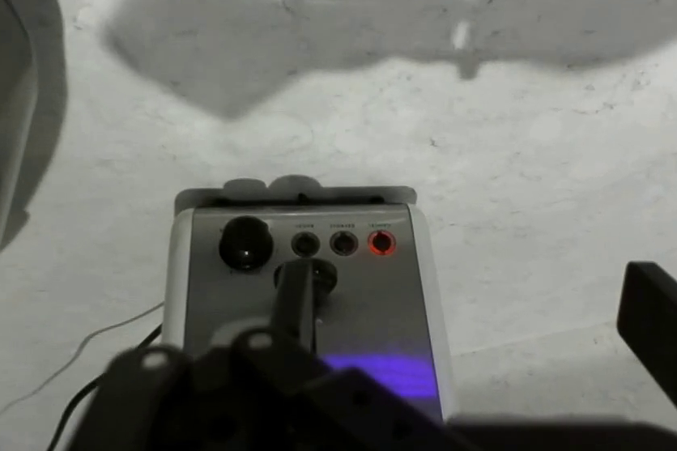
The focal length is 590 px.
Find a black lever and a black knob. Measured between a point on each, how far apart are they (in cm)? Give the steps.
Black lever: pixel (325, 276), depth ≈ 32.7 cm
Black knob: pixel (246, 243), depth ≈ 32.5 cm
Offset in the image plane ≈ 4.7 cm
Depth offset = 32.7 − 32.5 = 0.2 cm
Distance = √(offset in the image plane² + depth offset²) = √(4.7² + 0.2²) = 4.7 cm
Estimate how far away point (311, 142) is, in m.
0.344
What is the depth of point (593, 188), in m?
0.408
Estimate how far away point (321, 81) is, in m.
0.303
